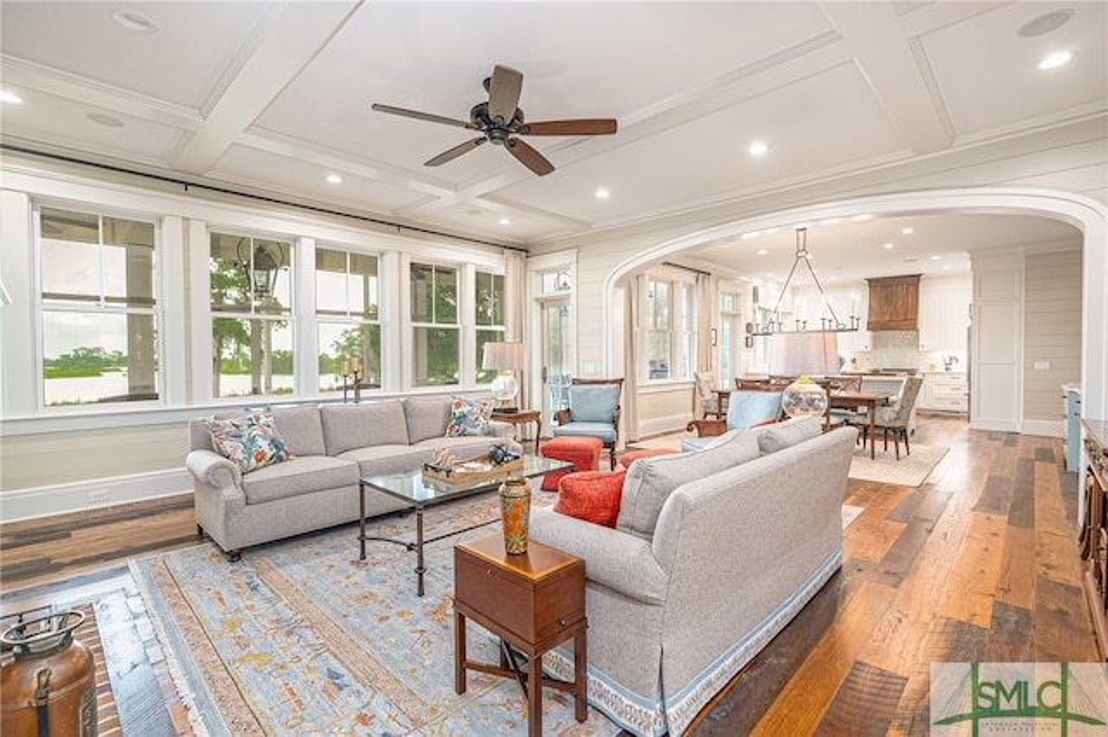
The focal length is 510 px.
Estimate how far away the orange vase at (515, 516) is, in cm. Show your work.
Opposite edges: (515, 476), (515, 555)
Real span ≈ 28.3 cm
Span in pixels = 555 − 476 = 79 px
Depth = focal length × real span / span in pixels = 510 × 28.3 / 79 = 182.7 cm
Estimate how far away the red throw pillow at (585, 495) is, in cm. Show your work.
Opposite edges: (554, 503), (621, 503)
Real span ≈ 26.2 cm
Span in pixels = 621 − 554 = 67 px
Depth = focal length × real span / span in pixels = 510 × 26.2 / 67 = 199.4 cm
